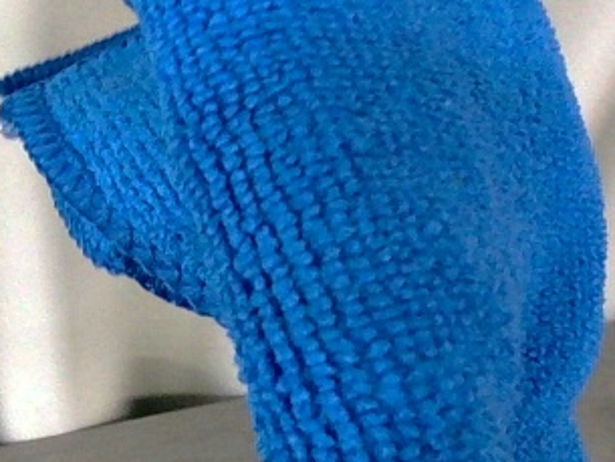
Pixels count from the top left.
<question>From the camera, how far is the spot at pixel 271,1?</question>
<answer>0.093 meters.</answer>
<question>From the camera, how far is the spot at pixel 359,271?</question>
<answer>0.073 meters.</answer>
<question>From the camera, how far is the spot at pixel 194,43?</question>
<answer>0.091 meters.</answer>
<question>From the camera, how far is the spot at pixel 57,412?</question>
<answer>0.534 meters.</answer>
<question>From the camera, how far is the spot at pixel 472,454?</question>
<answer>0.068 meters.</answer>
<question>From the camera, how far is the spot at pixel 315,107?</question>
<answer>0.085 meters.</answer>
